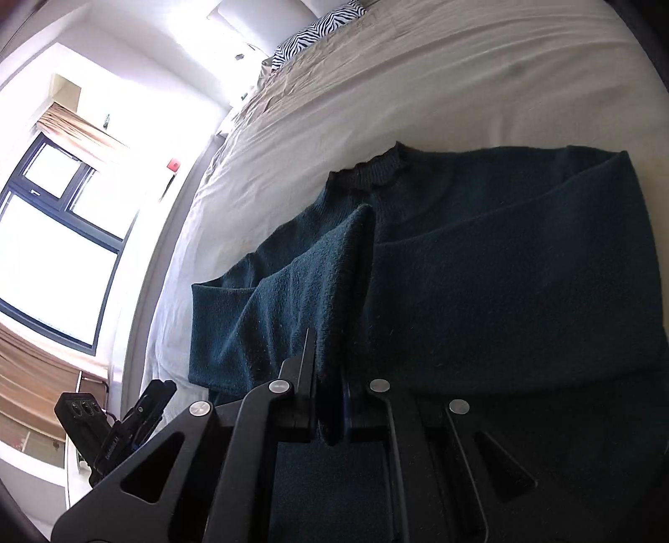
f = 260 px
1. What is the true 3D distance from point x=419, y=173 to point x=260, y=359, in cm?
Roughly 25.1cm.
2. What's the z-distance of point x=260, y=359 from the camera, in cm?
Roughly 24.3cm.
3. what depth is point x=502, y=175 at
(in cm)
Roughly 18.2cm.
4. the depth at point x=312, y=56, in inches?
Roughly 33.7in.
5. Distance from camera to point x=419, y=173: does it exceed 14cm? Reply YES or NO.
YES.
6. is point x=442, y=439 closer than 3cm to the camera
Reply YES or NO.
NO.
